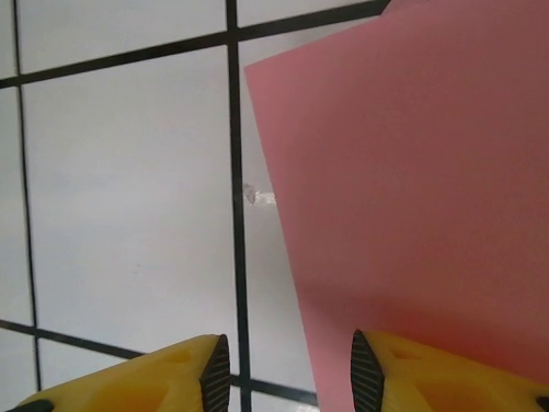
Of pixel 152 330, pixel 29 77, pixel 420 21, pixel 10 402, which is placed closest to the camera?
pixel 420 21

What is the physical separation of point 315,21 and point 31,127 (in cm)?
12.0

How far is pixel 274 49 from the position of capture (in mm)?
114

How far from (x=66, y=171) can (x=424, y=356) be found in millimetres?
137

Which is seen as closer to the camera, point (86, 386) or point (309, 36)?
point (86, 386)

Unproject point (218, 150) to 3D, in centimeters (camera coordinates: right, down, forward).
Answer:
(-1.6, -1.6, 12.5)

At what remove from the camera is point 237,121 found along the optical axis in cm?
12.2

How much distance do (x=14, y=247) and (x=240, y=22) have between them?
13.2 centimetres

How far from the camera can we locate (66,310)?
0.542ft

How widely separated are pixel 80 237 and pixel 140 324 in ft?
0.131

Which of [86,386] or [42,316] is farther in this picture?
[42,316]

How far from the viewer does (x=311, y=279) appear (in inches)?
4.48

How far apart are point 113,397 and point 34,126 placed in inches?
5.09

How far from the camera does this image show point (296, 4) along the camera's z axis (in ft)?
0.360

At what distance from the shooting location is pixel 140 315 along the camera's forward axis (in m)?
0.146

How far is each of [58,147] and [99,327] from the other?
0.221ft

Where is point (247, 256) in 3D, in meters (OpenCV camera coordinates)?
(-0.008, 0.014, 0.124)

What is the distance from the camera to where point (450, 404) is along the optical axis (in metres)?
0.073

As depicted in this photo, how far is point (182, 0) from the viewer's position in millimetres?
127

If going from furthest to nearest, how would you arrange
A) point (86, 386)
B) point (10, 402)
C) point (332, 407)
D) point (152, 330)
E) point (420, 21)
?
point (10, 402)
point (152, 330)
point (332, 407)
point (420, 21)
point (86, 386)

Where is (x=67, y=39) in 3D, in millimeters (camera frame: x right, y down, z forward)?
(-74, -59, 152)

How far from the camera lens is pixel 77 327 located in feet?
0.535

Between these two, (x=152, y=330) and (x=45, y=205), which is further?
(x=45, y=205)
